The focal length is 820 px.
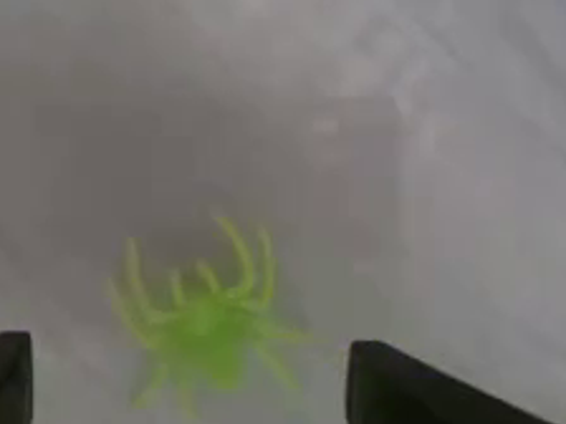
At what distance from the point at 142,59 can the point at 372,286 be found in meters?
0.048

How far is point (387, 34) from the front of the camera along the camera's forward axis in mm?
117

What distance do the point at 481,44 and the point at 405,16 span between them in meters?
0.012

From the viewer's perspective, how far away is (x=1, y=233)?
10.8cm

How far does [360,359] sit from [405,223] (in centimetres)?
2.7

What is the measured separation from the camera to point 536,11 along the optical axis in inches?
4.79

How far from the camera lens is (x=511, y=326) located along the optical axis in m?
0.132

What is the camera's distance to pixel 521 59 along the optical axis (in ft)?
0.401

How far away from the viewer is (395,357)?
102 mm

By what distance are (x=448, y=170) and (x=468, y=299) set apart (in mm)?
20

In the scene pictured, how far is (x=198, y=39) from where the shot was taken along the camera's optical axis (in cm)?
11.0

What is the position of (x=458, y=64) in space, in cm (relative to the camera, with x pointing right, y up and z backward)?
(2.4, 2.0, -12.0)

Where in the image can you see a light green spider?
[205,314]

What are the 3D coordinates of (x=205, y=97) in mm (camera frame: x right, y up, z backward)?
(-11, 16, -112)

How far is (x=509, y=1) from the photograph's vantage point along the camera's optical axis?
0.394 feet
